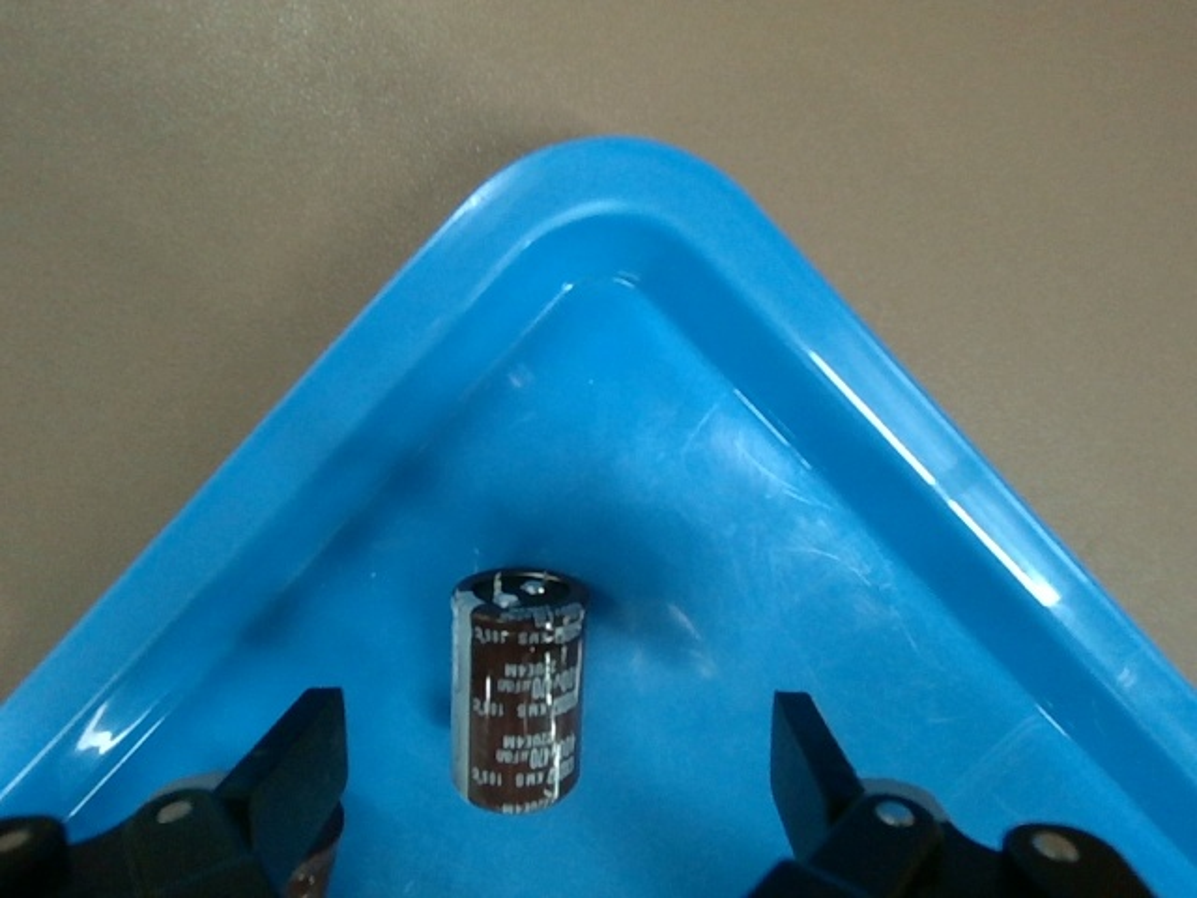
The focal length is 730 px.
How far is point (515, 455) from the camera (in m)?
0.168
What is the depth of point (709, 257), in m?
0.135
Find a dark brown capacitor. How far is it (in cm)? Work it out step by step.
Location: (520, 702)
Edges: (515, 812), (520, 569)
Size in the image = sqrt((520 - 515)^2 + (812 - 569)^2) = 243 px
Actual size ≈ 5.2 cm
Distance = focal length * actual size / size in the image = 730 * 5.2 / 243 = 15.6 cm
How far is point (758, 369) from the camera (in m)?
0.156
